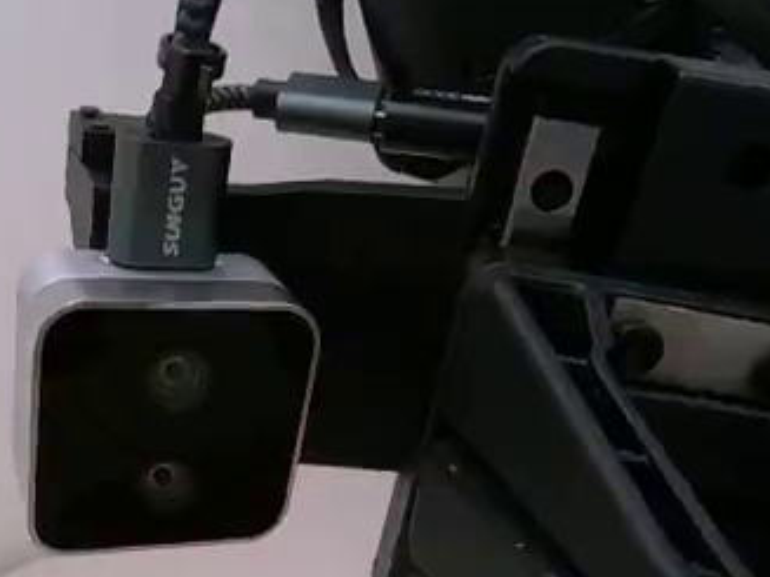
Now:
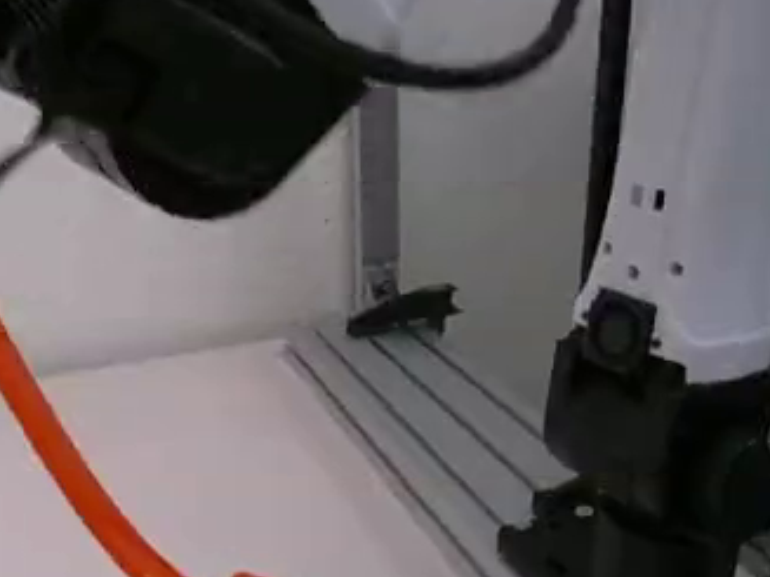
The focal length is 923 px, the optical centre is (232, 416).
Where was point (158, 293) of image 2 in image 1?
hidden
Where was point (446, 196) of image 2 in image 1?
hidden
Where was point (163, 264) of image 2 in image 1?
hidden
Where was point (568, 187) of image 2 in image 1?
hidden
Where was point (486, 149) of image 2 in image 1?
hidden
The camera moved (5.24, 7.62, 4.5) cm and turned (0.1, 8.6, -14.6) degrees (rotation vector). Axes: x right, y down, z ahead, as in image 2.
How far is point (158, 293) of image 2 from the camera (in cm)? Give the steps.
In image 1: hidden, so can't triangulate
Depth ≈ 90.2 cm
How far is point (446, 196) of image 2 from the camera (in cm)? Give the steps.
In image 1: hidden, so can't triangulate
Depth ≈ 88.2 cm
